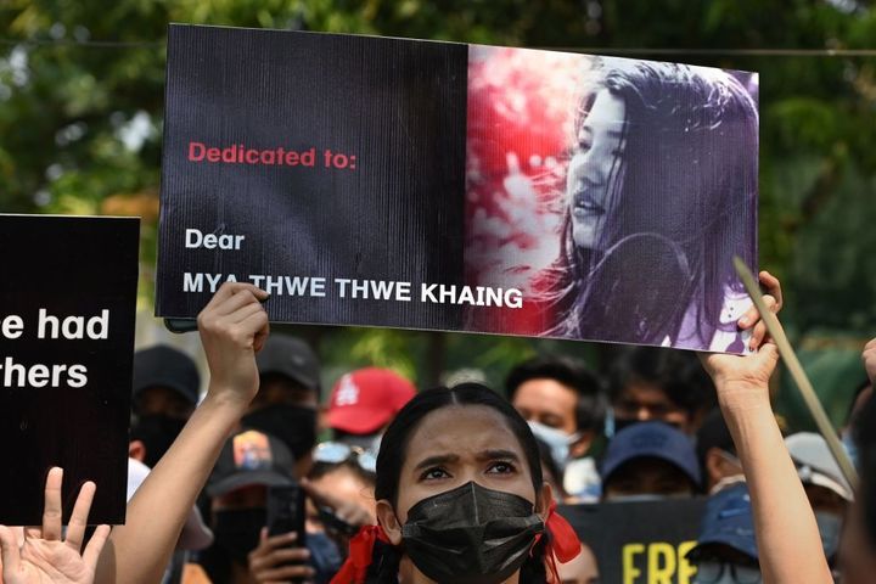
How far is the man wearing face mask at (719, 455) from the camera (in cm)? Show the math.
Edge pixels: (709, 414), (726, 485)
Actual size: about 26.5 cm
Apparent size = sqrt((726 - 709)^2 + (485 - 414)^2) = 73 px
Focal length: about 2630 px
Depth = focal length * actual size / apparent size = 2630 * 26.5 / 73 = 954.7 cm
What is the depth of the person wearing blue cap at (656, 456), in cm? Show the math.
Edge pixels: (600, 468), (700, 468)
Actual size: about 34.4 cm
Apparent size = 700 - 600 = 100 px
Depth = focal length * actual size / apparent size = 2630 * 34.4 / 100 = 904.7 cm
